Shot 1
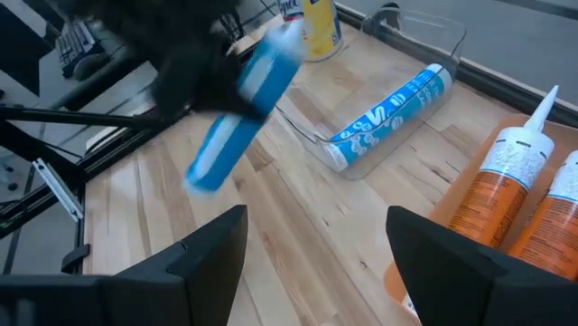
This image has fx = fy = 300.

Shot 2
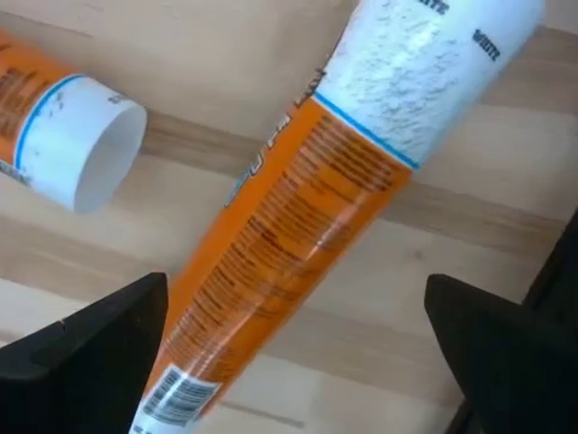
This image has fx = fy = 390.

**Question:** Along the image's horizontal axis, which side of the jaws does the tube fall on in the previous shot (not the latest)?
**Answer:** Right.

